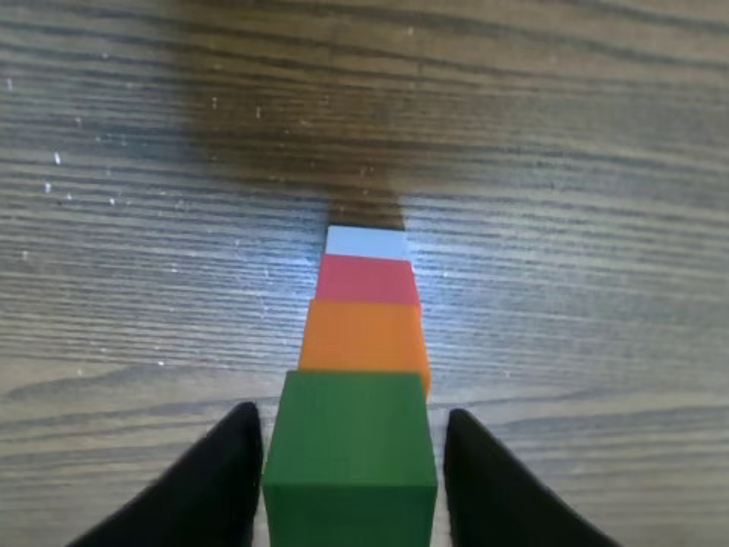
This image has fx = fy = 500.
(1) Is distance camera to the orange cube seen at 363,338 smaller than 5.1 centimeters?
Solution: no
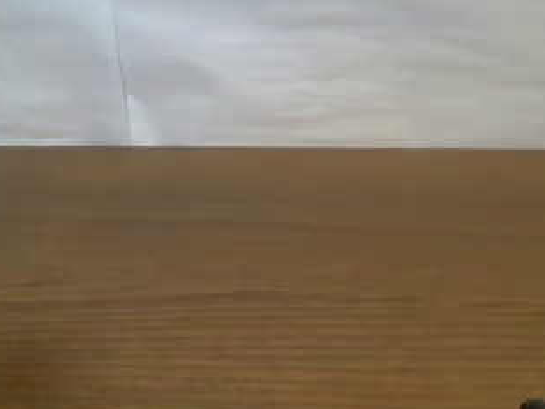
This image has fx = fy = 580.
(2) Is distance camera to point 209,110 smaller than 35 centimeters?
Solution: no
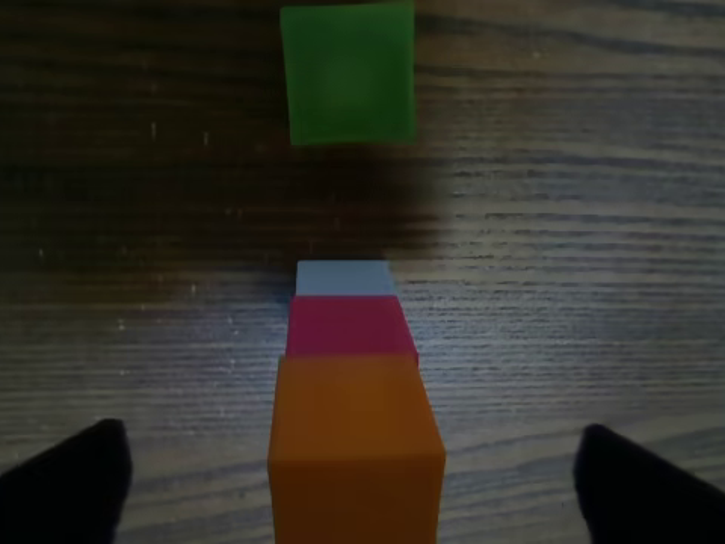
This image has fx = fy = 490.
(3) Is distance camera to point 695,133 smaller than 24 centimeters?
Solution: yes
